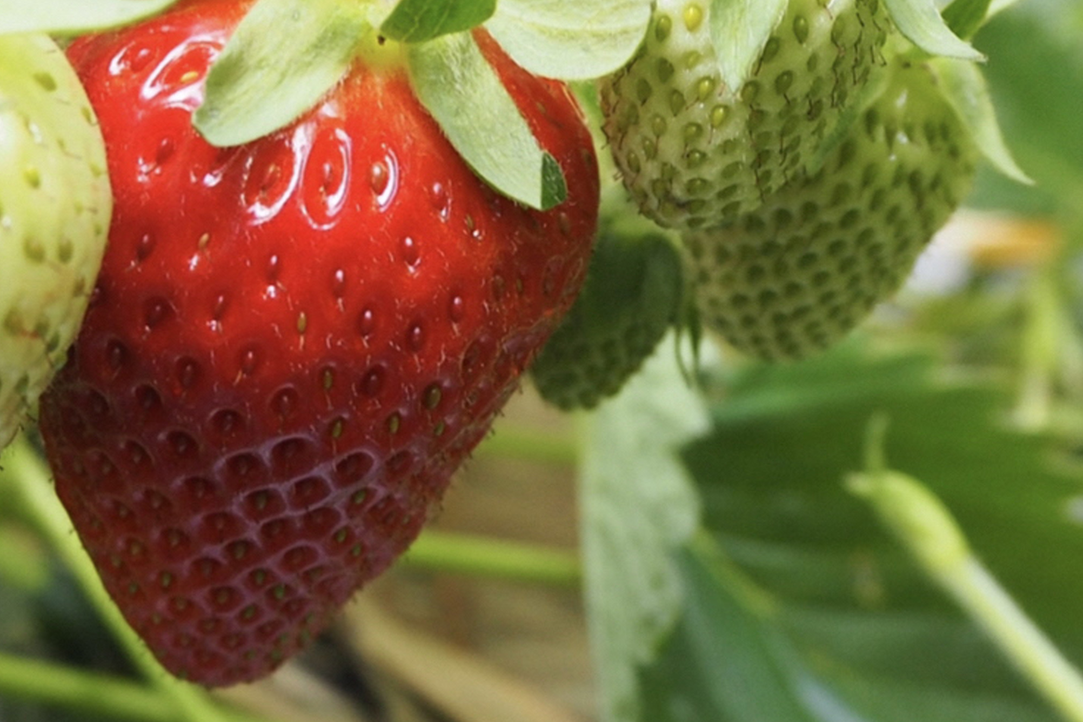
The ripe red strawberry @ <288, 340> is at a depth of nineteen centimetres.
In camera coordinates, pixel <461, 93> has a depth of nineteen centimetres.
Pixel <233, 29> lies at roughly nineteen centimetres from the camera.
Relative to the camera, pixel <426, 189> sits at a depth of nineteen centimetres.
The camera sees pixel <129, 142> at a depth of nineteen centimetres.
